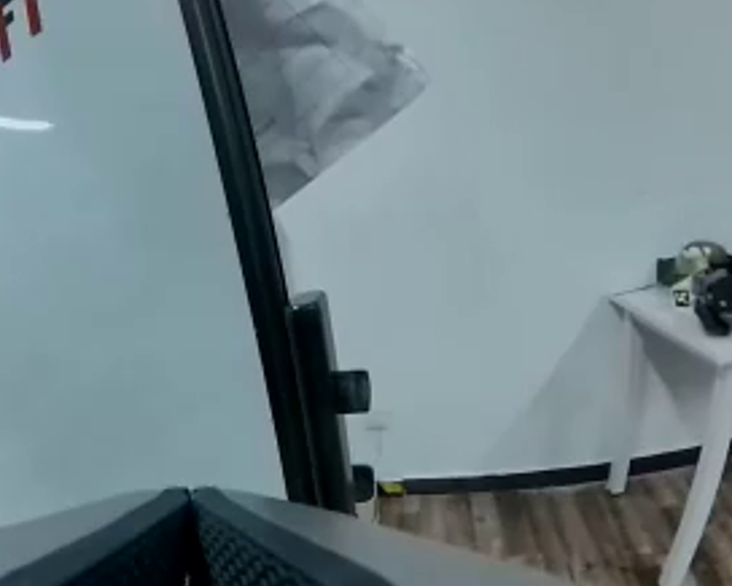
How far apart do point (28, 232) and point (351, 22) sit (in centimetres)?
26.4

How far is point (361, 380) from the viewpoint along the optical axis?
23.5 centimetres

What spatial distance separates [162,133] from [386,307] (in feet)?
4.225

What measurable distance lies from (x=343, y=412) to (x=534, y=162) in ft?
4.052

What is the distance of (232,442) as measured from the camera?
25.0cm

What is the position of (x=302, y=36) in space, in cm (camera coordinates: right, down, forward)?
(-2.6, -15.0, 21.9)

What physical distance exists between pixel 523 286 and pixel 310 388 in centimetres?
137.4

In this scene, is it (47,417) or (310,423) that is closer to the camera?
(310,423)

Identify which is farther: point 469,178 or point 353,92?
point 469,178

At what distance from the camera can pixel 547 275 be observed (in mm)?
1442

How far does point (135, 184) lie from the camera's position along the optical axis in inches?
8.45

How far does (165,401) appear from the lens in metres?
0.247

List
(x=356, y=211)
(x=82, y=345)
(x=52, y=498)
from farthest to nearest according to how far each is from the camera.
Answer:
1. (x=356, y=211)
2. (x=52, y=498)
3. (x=82, y=345)

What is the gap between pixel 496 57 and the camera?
1.178 metres

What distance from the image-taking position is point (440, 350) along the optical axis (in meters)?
1.548

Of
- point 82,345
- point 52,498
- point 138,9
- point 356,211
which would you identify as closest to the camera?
point 138,9

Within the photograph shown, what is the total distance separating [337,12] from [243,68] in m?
0.065

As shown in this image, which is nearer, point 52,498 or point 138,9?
point 138,9

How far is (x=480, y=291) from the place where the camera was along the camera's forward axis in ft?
4.887

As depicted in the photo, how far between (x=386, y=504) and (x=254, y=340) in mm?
1689

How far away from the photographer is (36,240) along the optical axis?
0.739ft

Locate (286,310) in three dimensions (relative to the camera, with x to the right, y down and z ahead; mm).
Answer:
(-41, 9, 217)

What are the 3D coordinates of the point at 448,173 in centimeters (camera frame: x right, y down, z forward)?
(26.1, -35.9, 130.1)
